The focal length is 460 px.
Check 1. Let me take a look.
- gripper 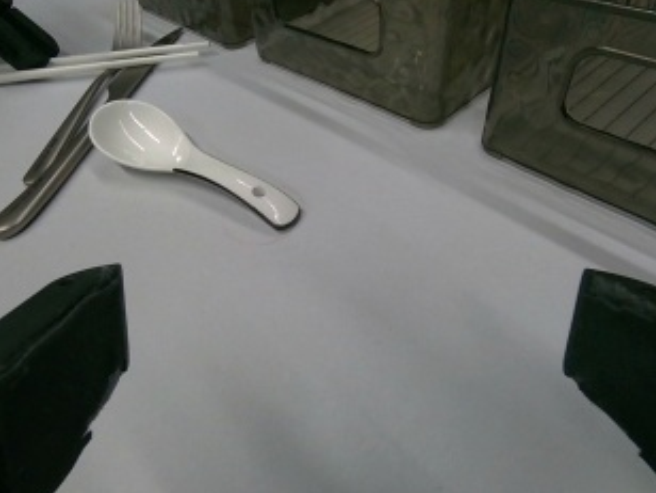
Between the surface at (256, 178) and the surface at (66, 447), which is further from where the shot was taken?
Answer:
the surface at (256, 178)
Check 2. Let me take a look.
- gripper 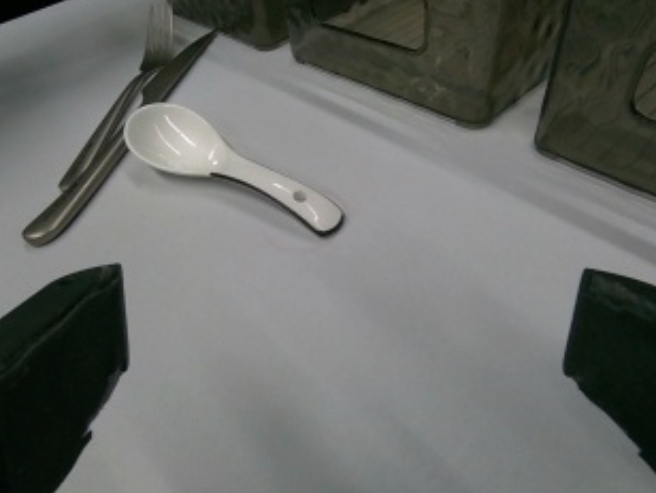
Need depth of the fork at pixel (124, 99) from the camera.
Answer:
30.0 cm
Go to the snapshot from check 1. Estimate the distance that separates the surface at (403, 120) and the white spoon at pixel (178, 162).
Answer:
12.0 cm
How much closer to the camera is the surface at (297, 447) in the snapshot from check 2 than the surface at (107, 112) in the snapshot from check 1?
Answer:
10.4 cm
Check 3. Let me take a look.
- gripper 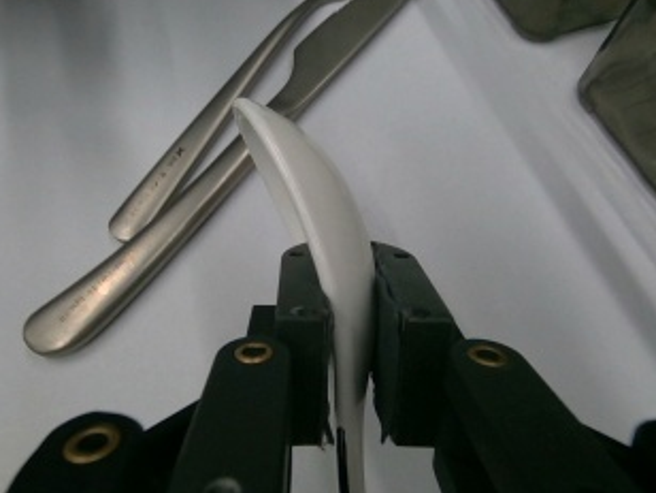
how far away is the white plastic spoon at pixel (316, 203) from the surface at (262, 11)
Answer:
13.7 cm
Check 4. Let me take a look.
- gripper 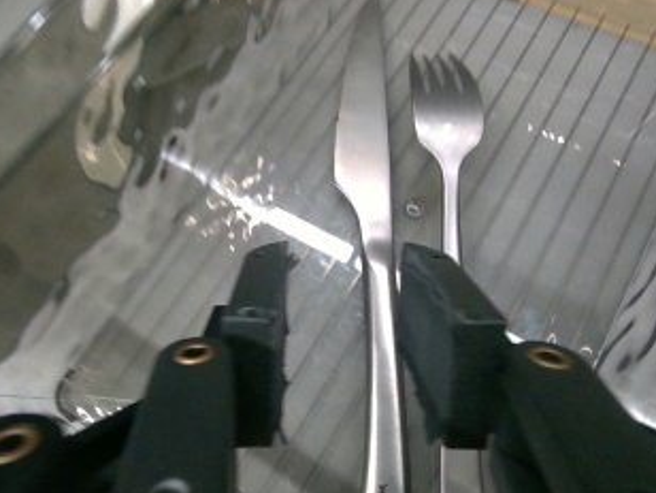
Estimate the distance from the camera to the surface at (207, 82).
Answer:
19.0 cm
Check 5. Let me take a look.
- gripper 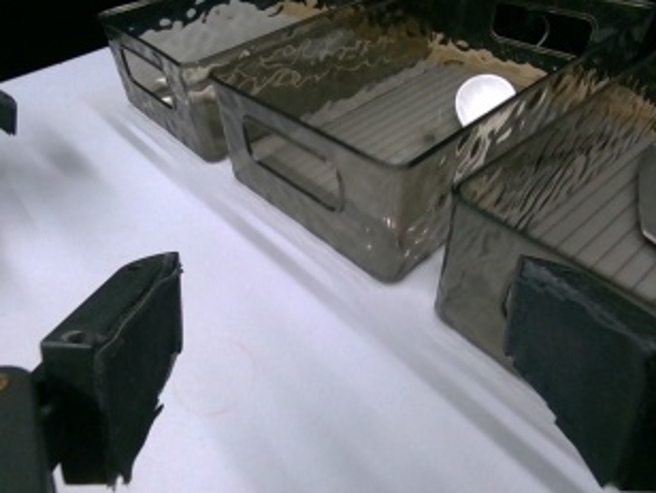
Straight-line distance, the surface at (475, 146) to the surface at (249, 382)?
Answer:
15.7 cm
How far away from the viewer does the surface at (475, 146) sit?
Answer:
23.2 cm
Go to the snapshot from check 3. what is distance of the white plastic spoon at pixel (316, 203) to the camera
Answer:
9.1 cm
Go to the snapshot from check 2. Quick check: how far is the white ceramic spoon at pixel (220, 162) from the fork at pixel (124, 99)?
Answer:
12.4 cm
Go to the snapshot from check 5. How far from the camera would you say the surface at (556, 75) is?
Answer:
25.5 cm
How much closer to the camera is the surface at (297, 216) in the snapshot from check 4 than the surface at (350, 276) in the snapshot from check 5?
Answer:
7.7 cm
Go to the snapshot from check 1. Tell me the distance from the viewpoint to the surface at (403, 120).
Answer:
25.0 cm
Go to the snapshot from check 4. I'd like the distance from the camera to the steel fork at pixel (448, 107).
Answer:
16.8 cm
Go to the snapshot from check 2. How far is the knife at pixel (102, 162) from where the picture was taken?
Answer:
25.2 cm
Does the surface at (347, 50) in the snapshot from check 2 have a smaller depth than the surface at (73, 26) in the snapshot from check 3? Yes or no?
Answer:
no
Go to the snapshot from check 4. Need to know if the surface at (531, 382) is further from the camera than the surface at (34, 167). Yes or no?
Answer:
no
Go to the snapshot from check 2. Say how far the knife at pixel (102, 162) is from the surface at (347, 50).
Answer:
15.3 cm
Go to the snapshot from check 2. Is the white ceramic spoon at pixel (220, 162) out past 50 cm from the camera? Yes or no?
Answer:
no
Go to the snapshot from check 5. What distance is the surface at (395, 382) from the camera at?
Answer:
20.7 cm
